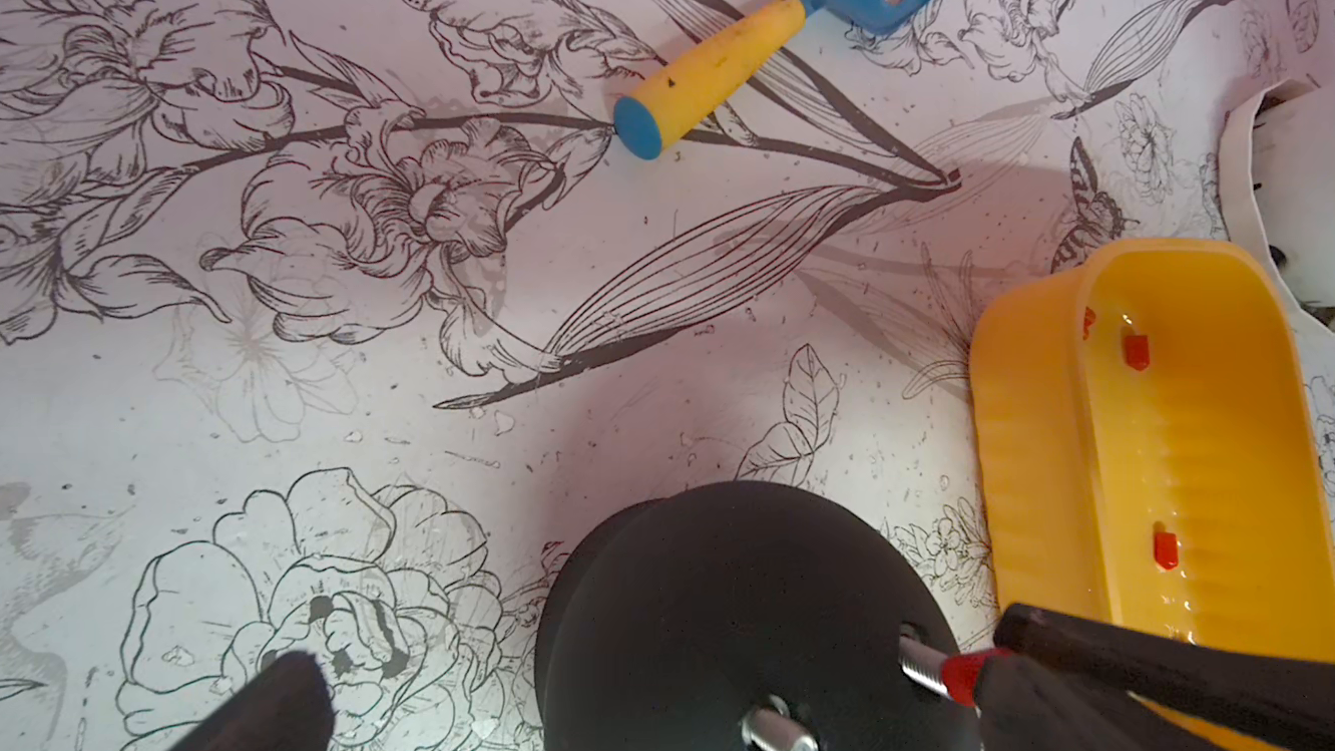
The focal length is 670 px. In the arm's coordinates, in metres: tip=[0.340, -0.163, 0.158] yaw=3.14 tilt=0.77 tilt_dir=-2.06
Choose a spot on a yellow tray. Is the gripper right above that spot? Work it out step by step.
Yellow tray: at (1030, 453)
Spot straight below the gripper: (476, 558)
Error right in the image ≈ 0.226 m
Error up in the image ≈ 0.031 m
Image right, in the arm's axes = (cos(yaw), sin(yaw)) = (cos(3.14), sin(3.14)) = (-1.000, 0.002)
Image up, in the arm's axes = (-sin(yaw), cos(yaw)) = (-0.002, -1.000)
Move = error right × image right + error up × image up = 0.226 × (-1.000, 0.002) + 0.031 × (-0.002, -1.000) = (-0.226, -0.031) m
Goal = tip + move = (0.340, -0.163) + (-0.226, -0.031) = (0.114, -0.194) m
Length of the move = √((-0.226)² + (-0.031)²) = 0.228 m
Lined up (within 0.02 m)? 0.228 ≥ 0.02, so no
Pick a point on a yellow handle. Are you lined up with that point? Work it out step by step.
Yellow handle: at (730, 55)
Spot straight below the gripper: (476, 558)
Error right in the image ≈ 0.087 m
Error up in the image ≈ 0.178 m
Image right, in the arm's axes = (cos(yaw), sin(yaw)) = (cos(3.14), sin(3.14)) = (-1.000, 0.002)
Image up, in the arm's axes = (-sin(yaw), cos(yaw)) = (-0.002, -1.000)
Move = error right × image right + error up × image up = 0.087 × (-1.000, 0.002) + 0.178 × (-0.002, -1.000) = (-0.087, -0.178) m
Goal = tip + move = (0.340, -0.163) + (-0.087, -0.178) = (0.253, -0.341) m
Length of the move = √((-0.087)² + (-0.178)²) = 0.198 m
Lined up (within 0.02 m)? 0.198 ≥ 0.02, so no
